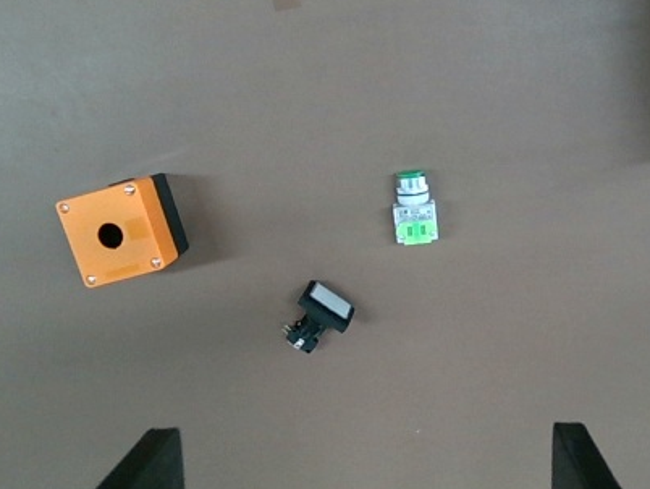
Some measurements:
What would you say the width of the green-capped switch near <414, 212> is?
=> ~37mm
